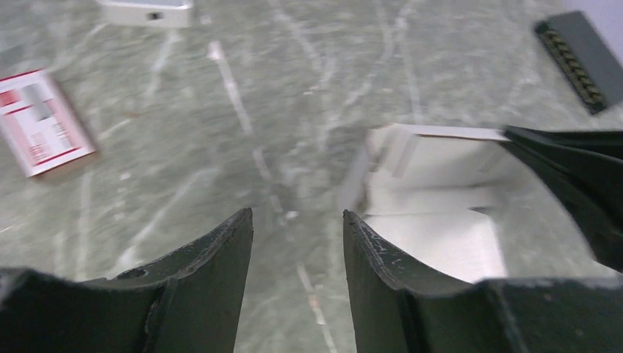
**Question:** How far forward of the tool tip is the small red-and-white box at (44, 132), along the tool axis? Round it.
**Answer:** around 7 cm

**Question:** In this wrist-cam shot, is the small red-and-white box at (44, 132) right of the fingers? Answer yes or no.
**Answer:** no

